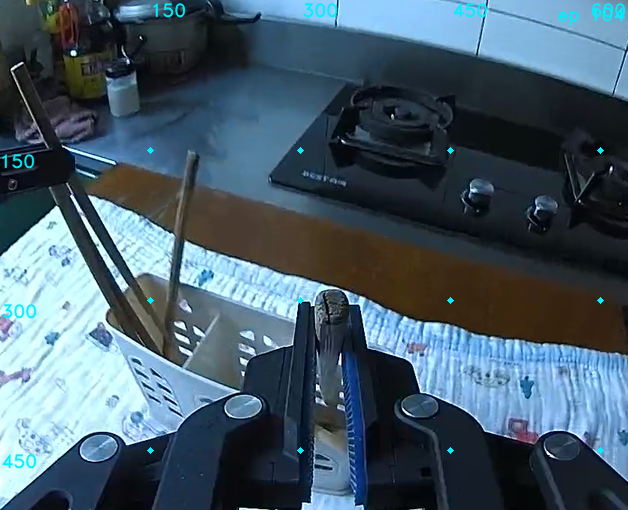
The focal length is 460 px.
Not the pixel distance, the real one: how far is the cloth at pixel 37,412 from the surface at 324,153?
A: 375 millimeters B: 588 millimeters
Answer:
B
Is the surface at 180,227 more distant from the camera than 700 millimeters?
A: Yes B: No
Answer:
B
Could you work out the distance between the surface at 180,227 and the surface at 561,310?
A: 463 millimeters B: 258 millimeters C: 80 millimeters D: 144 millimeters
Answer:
A
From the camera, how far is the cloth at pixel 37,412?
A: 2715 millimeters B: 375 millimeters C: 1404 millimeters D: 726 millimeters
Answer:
B
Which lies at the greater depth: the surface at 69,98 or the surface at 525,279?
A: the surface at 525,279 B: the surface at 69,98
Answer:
B
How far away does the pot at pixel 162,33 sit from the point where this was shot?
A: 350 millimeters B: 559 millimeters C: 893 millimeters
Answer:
C
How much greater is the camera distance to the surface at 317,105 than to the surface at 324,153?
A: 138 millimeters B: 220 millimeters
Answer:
A
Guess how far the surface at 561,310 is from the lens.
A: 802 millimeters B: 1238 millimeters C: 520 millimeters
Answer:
C
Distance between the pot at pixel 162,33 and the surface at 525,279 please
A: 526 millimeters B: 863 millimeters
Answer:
B
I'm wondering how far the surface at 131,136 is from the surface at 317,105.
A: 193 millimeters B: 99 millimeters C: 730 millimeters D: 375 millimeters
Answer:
D
